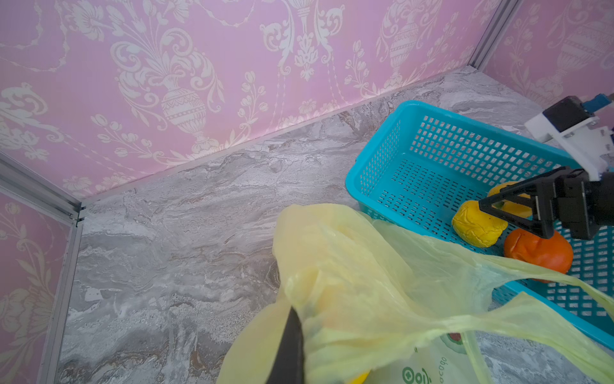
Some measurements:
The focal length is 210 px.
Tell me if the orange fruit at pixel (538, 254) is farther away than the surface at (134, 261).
nope
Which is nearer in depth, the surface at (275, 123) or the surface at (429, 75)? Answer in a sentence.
From the camera's viewpoint, the closer of the surface at (275, 123) and the surface at (429, 75) is the surface at (275, 123).
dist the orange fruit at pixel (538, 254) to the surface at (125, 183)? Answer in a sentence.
The surface at (125, 183) lies at a distance from the orange fruit at pixel (538, 254) of about 80.0cm.
